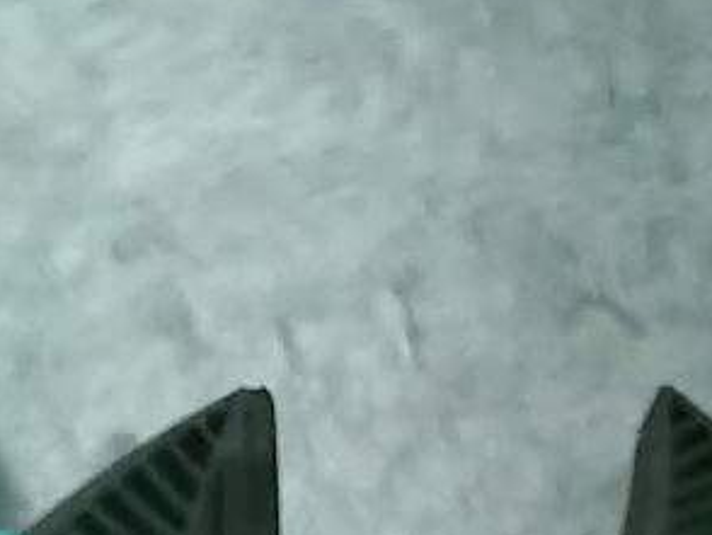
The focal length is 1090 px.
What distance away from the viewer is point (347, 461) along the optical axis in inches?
9.26

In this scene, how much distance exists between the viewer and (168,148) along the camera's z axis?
22.2 cm

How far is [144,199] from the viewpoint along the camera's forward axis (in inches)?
8.83

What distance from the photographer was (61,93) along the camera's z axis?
0.721 ft

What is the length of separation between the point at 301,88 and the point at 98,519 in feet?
0.43

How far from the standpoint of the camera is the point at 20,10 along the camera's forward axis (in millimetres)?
216

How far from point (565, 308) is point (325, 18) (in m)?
0.08

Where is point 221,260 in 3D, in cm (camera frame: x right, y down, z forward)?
(-2.8, -0.2, 22.7)

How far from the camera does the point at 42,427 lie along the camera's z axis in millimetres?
235

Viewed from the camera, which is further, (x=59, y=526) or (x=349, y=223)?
(x=349, y=223)

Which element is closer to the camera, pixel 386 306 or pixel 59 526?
pixel 59 526

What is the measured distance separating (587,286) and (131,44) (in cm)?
10.5

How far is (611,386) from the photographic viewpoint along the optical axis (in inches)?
9.04

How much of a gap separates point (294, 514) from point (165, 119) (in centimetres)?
8.9

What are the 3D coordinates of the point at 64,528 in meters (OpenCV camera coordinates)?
(-0.027, 0.024, 0.101)

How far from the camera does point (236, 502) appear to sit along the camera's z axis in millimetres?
116

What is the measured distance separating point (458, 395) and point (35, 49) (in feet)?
0.37

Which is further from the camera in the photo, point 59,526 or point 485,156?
point 485,156

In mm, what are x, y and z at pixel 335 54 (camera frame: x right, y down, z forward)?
(-4, -43, 217)

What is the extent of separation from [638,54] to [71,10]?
0.369ft

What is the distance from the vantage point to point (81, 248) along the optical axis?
0.23 meters
